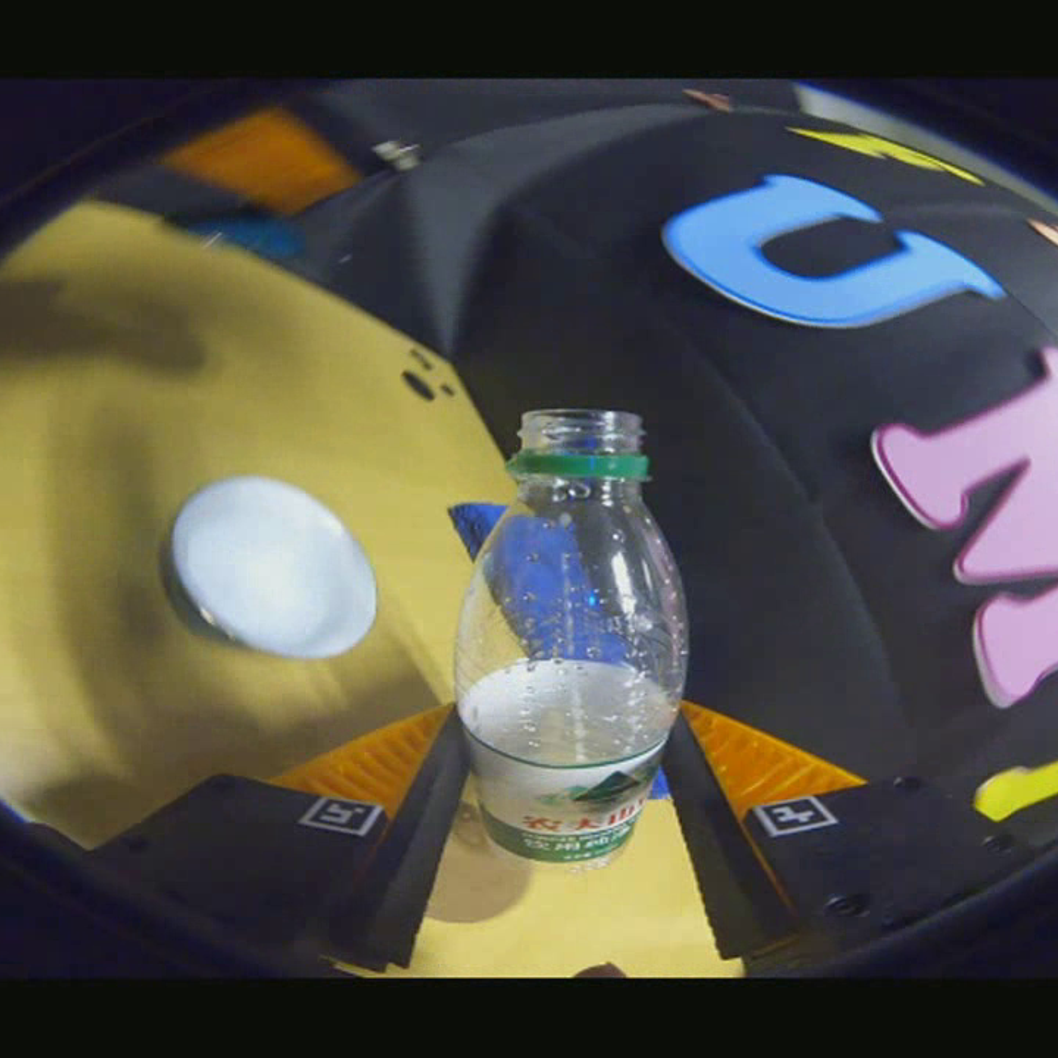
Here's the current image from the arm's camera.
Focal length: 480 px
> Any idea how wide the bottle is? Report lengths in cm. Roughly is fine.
6 cm
